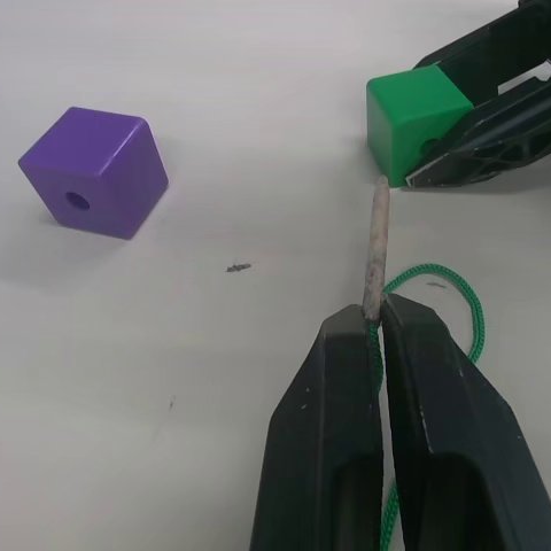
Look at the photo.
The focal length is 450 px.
- For an observer opposite the camera and looking at it, does the green block at (413, 106) appear to the right of the purple end block at (94, 167)?
- no
- Is the green block at (413, 106)'s pixel column index in the image higher than the purple end block at (94, 167)'s?
- yes
